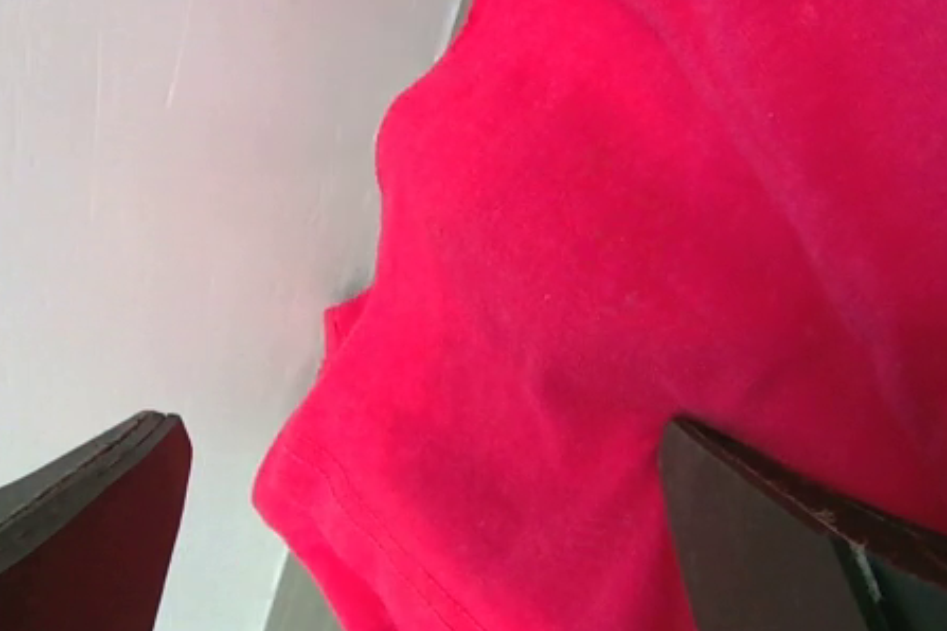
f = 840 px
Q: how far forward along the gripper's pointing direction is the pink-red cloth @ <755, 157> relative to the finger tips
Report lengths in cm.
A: 1.1
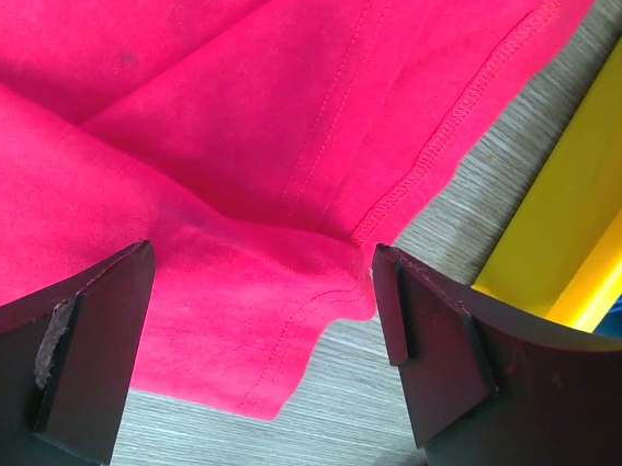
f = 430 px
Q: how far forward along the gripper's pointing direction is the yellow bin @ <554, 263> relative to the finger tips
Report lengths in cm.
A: 1.4
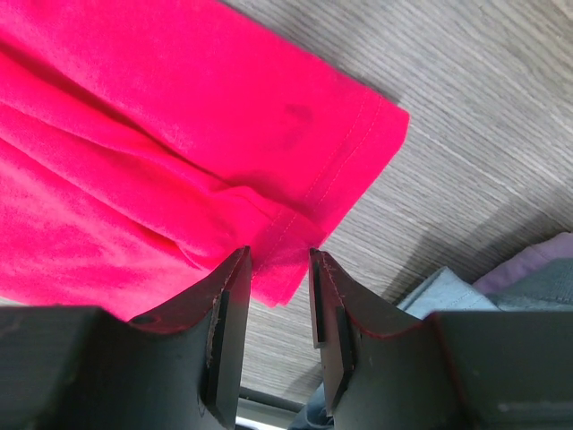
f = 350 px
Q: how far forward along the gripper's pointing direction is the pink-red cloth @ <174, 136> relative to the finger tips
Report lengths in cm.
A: 3.1
